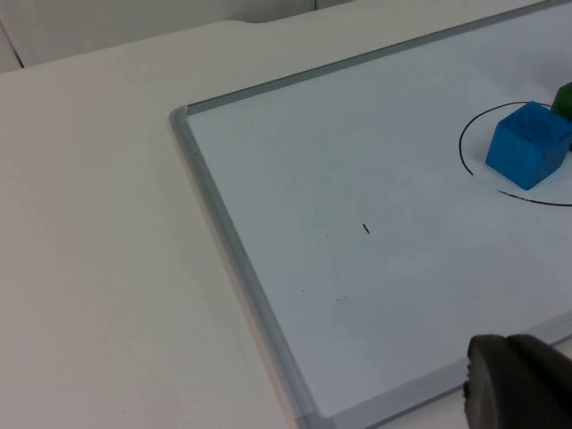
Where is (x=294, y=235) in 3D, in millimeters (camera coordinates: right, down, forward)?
(4, 10, 490)

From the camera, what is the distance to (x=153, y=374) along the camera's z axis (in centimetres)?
41.1

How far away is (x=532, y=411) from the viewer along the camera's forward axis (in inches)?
3.41

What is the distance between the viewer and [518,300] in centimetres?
43.6

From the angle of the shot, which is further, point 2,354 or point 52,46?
point 52,46

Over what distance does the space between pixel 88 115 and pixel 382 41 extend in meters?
0.360

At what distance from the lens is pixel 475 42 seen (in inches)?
26.29

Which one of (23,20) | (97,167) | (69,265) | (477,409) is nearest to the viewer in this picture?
(477,409)

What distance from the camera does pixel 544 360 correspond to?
103mm

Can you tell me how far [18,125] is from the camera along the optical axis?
610mm

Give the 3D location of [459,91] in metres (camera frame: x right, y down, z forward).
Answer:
(0.187, -0.146, 0.607)

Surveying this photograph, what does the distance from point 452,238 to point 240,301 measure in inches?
7.54

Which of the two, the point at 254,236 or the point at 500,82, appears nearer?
the point at 254,236

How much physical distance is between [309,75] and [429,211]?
9.38 inches

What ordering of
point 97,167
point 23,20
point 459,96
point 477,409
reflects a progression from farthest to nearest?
point 23,20, point 459,96, point 97,167, point 477,409

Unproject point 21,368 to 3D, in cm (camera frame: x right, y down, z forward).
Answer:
(-20.3, 11.0, 41.9)

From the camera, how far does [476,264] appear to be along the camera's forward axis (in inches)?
18.14

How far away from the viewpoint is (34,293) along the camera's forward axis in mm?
464

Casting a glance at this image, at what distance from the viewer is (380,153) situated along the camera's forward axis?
1.810 ft

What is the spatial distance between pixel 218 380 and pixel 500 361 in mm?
329

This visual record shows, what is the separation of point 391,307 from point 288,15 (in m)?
0.498

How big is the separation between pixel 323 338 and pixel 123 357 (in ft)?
0.505

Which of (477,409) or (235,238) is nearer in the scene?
(477,409)
